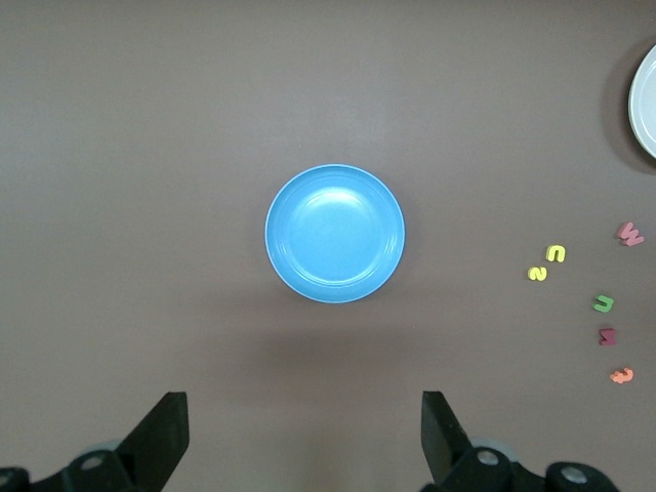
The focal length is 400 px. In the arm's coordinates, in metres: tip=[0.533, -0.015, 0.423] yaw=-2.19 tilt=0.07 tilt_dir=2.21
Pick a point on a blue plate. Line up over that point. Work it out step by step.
Blue plate: pixel (333, 231)
Spot straight below the gripper: (330, 247)
Gap right in the picture ≈ 0.005 m
Gap up in the picture ≈ 0.024 m
Picture right, in the arm's axes = (cos(yaw), sin(yaw)) = (cos(-2.19), sin(-2.19)) = (-0.580, -0.814)
Picture up, in the arm's axes = (-sin(yaw), cos(yaw)) = (0.814, -0.580)
Move = gap right · picture right + gap up · picture up = 0.005 · (-0.580, -0.814) + 0.024 · (0.814, -0.580) = (0.017, -0.018) m
Goal = tip + move = (0.533, -0.015) + (0.017, -0.018) = (0.550, -0.033) m
Distance to move = √(0.017² + (-0.018)²) = 0.025 m
Lined up before moving (within 0.02 m)? 0.025 ≥ 0.02, so no
